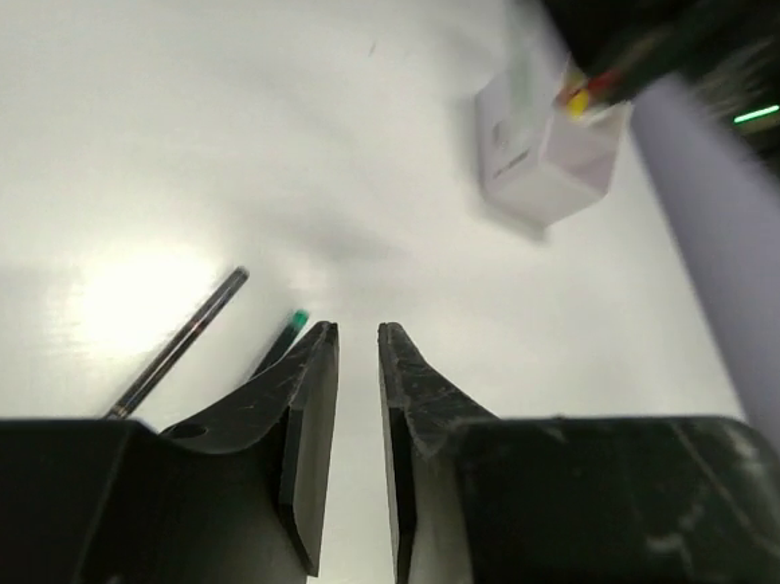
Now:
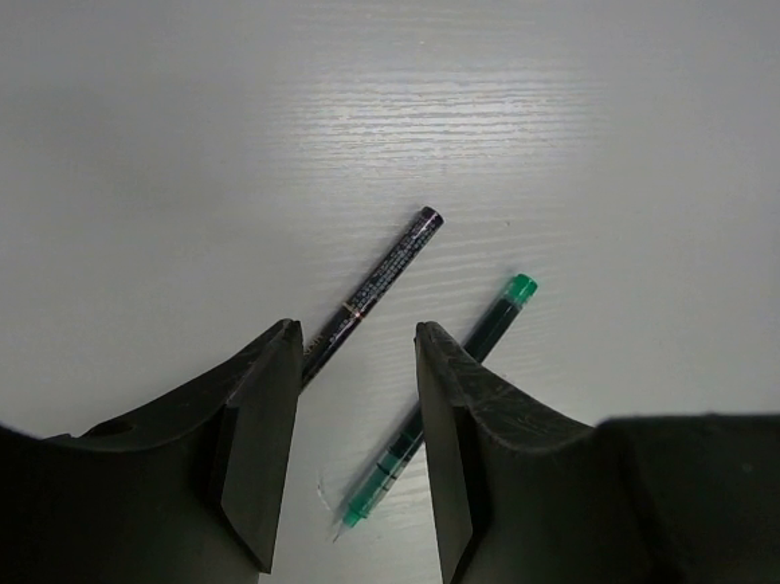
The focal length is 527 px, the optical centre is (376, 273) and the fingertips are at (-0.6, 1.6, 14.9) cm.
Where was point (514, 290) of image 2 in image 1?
[293, 322]
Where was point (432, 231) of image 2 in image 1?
[241, 283]
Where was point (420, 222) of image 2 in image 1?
[232, 278]
